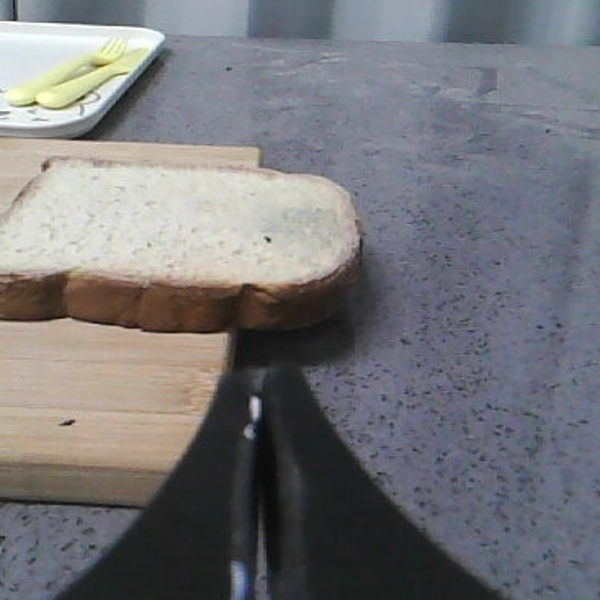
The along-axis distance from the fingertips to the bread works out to 16.7 cm.
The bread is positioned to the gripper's left.
